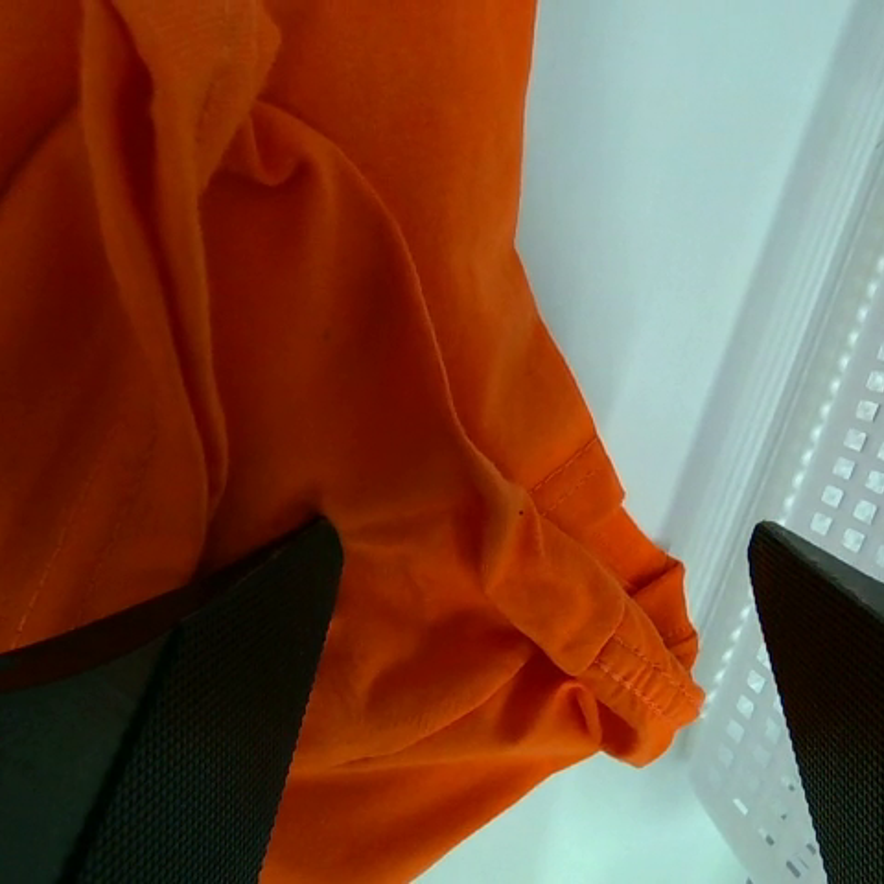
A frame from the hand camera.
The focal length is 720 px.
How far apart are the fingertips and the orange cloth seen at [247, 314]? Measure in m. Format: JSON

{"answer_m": 0.069}

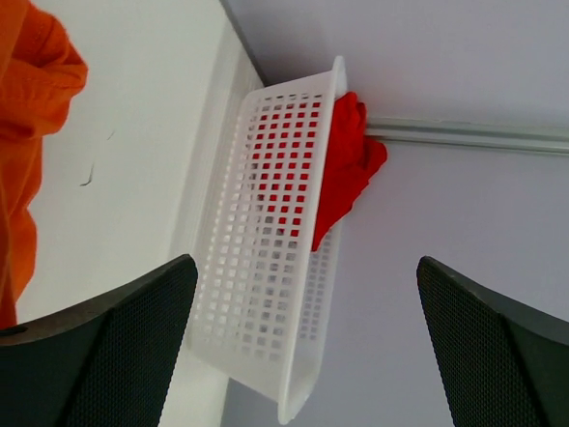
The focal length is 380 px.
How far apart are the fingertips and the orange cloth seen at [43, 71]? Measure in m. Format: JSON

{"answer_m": 0.132}

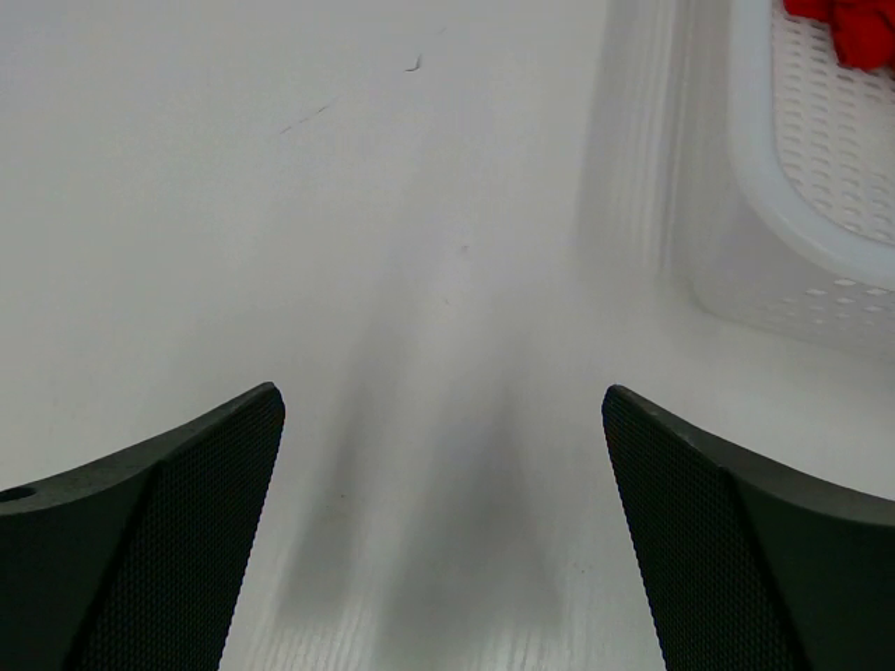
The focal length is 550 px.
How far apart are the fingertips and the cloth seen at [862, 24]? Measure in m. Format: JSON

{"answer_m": 0.331}

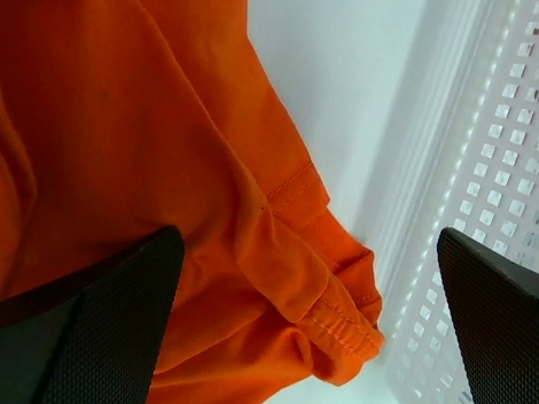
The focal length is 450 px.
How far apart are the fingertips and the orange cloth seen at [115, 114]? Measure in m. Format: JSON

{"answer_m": 0.068}

